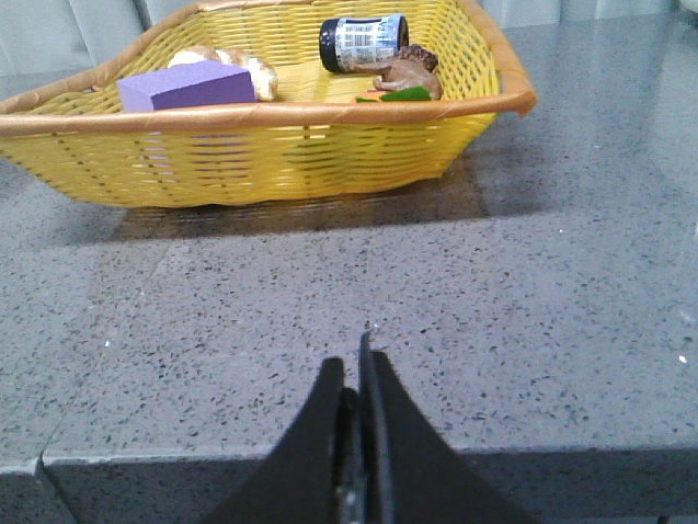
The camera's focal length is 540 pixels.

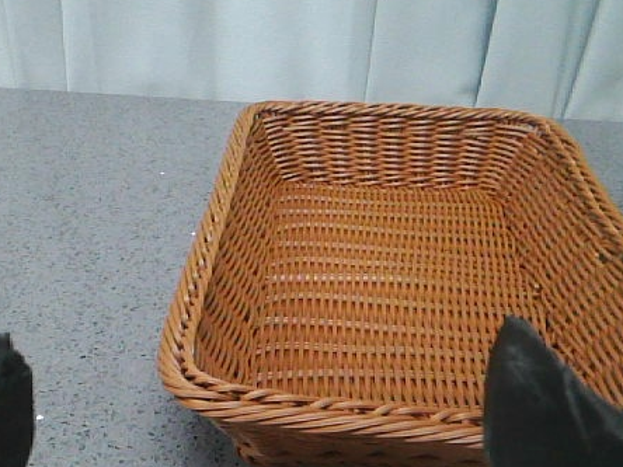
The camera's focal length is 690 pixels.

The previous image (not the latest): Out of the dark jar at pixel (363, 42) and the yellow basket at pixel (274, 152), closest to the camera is the yellow basket.
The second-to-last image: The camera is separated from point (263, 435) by 18.6 centimetres.
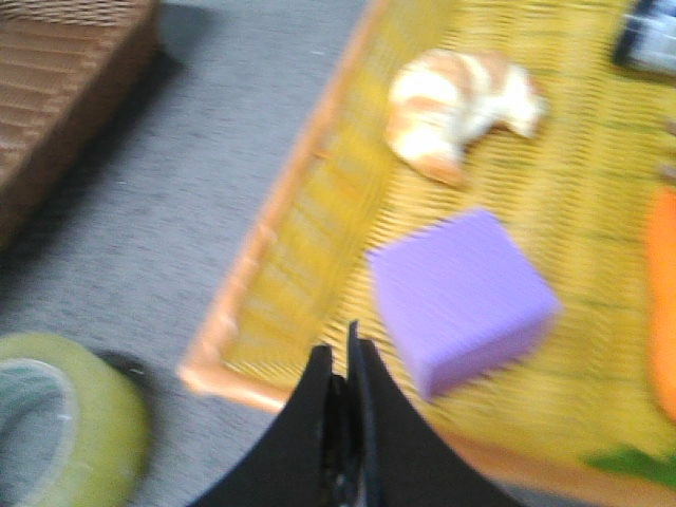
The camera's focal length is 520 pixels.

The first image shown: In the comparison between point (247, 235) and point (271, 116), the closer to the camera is point (271, 116).
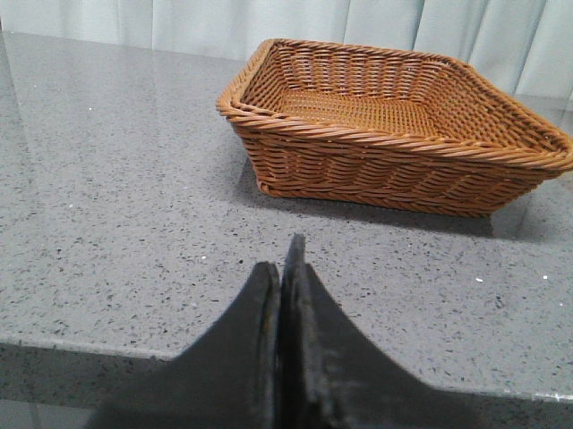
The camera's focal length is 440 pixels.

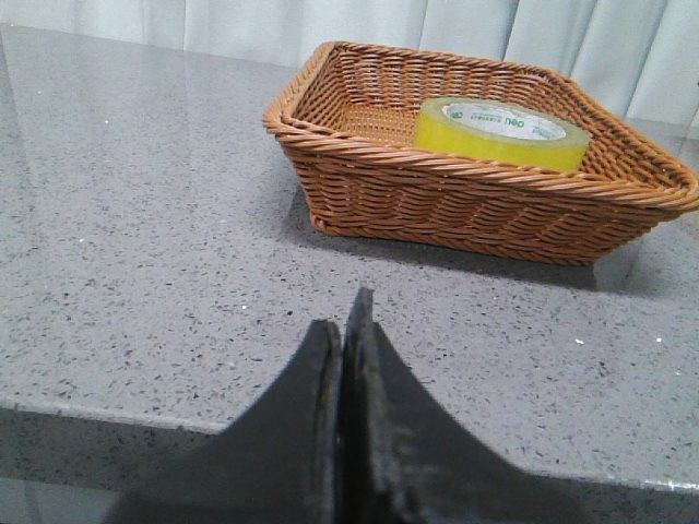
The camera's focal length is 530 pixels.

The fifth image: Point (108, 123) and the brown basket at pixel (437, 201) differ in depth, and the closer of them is the brown basket at pixel (437, 201).
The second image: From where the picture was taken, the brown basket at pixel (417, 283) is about 44.3 centimetres away.
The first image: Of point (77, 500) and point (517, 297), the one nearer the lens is point (77, 500).
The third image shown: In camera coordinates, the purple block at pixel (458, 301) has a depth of 22.2 centimetres.
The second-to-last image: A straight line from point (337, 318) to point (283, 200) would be 23.8 centimetres long.
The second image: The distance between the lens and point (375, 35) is 69.0 centimetres.
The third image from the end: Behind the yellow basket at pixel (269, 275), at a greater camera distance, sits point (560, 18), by 14.3 centimetres.
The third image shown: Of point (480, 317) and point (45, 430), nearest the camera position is point (480, 317).
